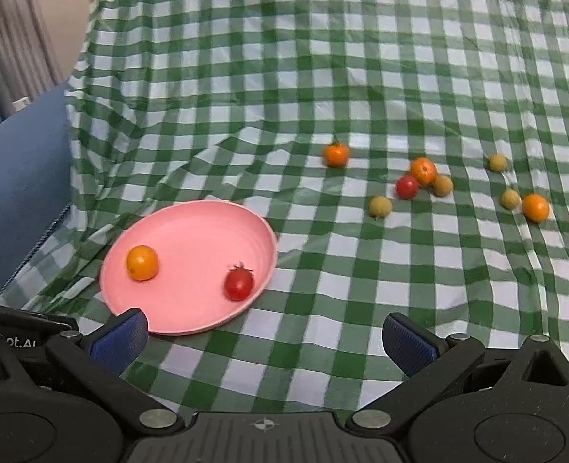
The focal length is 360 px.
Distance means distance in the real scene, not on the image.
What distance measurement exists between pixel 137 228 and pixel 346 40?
0.462 m

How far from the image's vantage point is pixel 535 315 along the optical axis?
29.3cm

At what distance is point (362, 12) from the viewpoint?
551 mm

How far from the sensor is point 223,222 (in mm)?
440

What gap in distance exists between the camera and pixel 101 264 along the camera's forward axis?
0.408 m

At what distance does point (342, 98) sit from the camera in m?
0.575

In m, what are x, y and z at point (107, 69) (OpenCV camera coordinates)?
(-0.326, -0.302, 0.567)

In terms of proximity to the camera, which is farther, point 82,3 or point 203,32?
point 82,3

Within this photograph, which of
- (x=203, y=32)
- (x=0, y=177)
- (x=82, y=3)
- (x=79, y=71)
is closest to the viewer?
(x=0, y=177)

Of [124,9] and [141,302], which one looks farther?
[124,9]

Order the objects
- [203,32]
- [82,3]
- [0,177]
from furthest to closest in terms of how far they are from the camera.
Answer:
[82,3], [203,32], [0,177]

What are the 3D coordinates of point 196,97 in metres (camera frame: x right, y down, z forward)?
(-0.159, -0.245, 0.617)

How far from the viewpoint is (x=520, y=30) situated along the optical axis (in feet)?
1.599

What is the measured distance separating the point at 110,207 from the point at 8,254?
0.173 metres

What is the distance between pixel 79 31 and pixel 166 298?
950 mm

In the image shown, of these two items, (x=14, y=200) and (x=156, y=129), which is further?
(x=156, y=129)

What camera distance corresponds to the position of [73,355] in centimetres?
7.3

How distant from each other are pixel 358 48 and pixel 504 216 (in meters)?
0.366

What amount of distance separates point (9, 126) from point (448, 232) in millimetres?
637

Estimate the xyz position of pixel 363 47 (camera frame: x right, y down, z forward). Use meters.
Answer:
(0.139, -0.316, 0.559)

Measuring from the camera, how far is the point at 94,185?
1.541 feet

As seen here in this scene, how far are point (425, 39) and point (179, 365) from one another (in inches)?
24.39

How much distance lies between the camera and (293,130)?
23.61 inches
